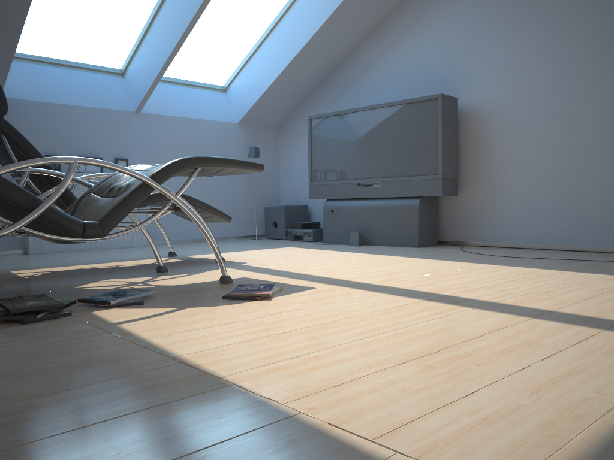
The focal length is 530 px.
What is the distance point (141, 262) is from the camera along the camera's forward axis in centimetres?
419

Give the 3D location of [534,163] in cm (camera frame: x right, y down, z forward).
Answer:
(202, -59, 473)

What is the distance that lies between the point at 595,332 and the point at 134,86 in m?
5.40

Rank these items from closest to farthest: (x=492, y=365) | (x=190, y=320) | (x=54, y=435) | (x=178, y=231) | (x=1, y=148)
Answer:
(x=54, y=435), (x=492, y=365), (x=190, y=320), (x=1, y=148), (x=178, y=231)

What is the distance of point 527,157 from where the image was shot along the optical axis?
4.77 m

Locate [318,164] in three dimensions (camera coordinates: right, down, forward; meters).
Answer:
(0.13, -0.74, 6.02)

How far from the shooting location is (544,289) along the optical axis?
2.58m

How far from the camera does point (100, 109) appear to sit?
567 cm

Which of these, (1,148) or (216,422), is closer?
(216,422)

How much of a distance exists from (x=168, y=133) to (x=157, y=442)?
561 cm

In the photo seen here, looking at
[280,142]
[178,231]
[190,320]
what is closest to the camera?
[190,320]

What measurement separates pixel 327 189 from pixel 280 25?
2.00 meters

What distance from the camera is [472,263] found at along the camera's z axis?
375cm

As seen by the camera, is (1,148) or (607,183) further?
(607,183)

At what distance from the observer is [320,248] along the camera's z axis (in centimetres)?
528

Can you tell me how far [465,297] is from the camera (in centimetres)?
241

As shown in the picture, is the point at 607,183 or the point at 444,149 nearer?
the point at 607,183

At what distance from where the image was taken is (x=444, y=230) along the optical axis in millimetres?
5447

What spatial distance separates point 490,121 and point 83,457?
483cm

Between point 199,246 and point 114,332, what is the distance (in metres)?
3.99

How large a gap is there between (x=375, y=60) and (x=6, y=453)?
5.73 metres

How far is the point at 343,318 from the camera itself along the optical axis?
2000 mm

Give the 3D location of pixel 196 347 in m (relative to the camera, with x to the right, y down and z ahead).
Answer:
(-0.34, 0.36, 1.63)
